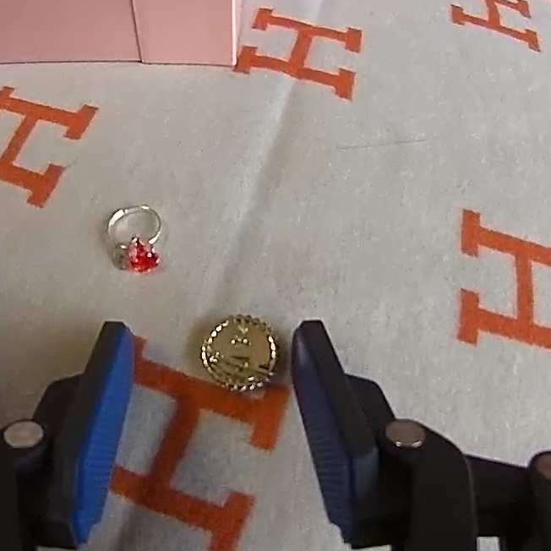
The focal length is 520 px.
Input: please estimate depth for the round gold medallion
(in inches)
Output: Somewhere near 4.9 in.
Input: Tell me the width of the round gold medallion in the real world. (in inches)
Output: About 0.7 in across.
Input: Please tell me the depth of the pink jewelry tray as seen from the camera. (in inches)
Output: Looks like 6.7 in.
